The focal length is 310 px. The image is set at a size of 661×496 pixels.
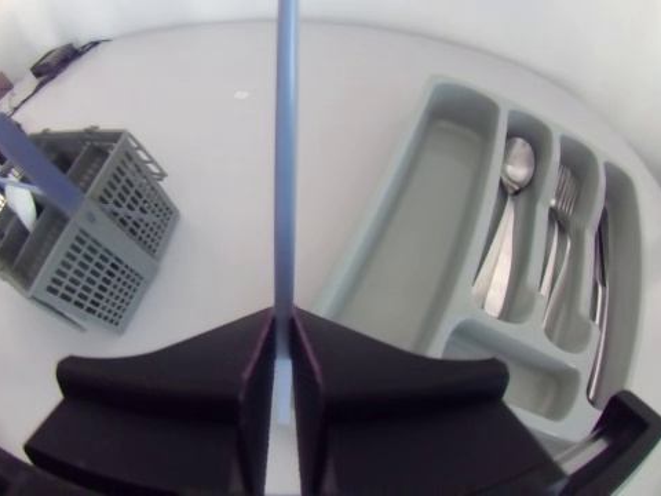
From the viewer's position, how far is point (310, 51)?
43.2 cm

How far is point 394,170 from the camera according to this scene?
242mm

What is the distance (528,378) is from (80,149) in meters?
0.45

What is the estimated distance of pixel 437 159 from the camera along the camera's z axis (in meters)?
0.31

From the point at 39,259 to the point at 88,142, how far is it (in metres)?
0.12

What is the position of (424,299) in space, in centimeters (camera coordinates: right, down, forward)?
(7.7, 4.2, 24.6)

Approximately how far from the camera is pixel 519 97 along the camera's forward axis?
36.7cm

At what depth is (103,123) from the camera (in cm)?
39.8

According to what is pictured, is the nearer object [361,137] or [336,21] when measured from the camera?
[361,137]

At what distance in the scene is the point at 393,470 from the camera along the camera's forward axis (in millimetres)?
37

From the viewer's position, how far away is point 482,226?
218mm

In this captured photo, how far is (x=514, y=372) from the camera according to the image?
0.650 feet

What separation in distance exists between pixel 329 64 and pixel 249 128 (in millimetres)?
174

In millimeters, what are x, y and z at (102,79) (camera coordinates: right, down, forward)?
(-503, -383, 491)

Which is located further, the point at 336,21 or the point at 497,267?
the point at 336,21

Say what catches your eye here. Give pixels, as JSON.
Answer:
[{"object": "thin blue stick", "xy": [288, 138]}]

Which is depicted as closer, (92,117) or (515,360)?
(515,360)

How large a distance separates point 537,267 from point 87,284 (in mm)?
363
